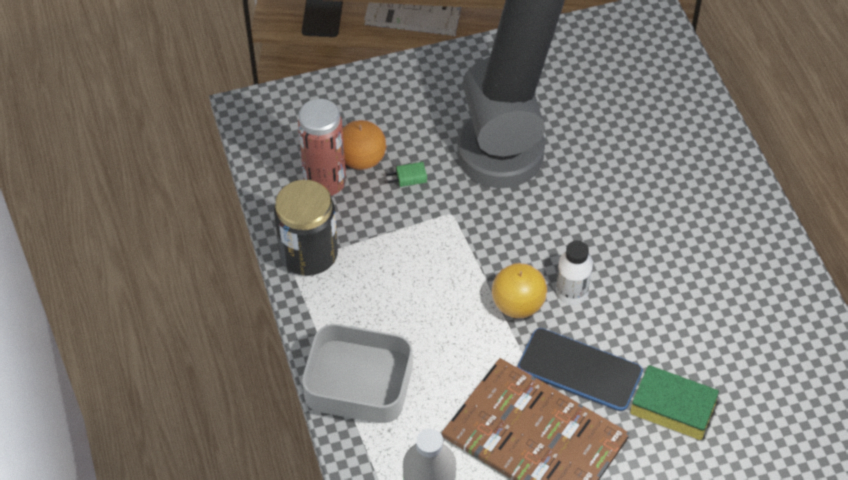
The distance from the camera to the plug at (409,174) comes out to 225 centimeters.
The camera is separated from the book at (533,429) by 202 centimeters.
The jar at (306,227) and the plug at (409,174) are 23 centimeters apart.
Between the jar at (306,227) and point (181,266), the more distant from the lens is point (181,266).
A string stretched from point (337,227) to the book at (533,429) would measure 42 centimeters.
In this photo, of point (136,257) and point (713,386), the one closer to the camera is point (713,386).
